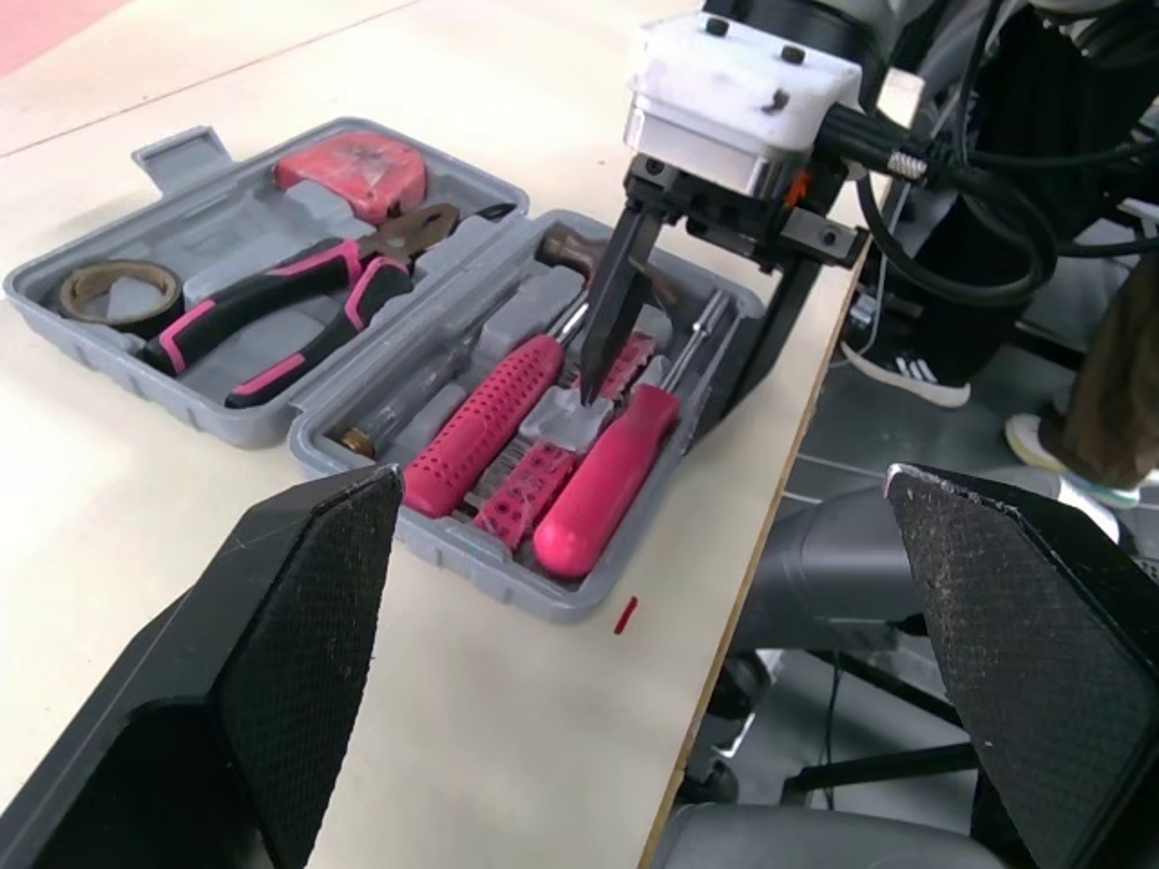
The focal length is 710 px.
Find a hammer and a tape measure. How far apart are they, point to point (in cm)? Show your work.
Hammer: at (578, 252), depth ≈ 33.9 cm
Tape measure: at (354, 167), depth ≈ 34.4 cm
Offset in the image plane ≈ 11.7 cm
Depth offset = 34.4 - 33.9 = 0.5 cm
Straight-line distance = √(offset in the image plane² + depth offset²) = √(11.7² + 0.5²) = 11.7 cm
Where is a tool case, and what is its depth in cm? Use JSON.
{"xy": [111, 346], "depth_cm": 24.6}
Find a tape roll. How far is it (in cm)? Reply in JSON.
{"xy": [118, 290], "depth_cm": 27.5}
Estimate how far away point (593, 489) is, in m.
0.24
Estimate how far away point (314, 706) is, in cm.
7.1
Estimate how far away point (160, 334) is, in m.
0.27
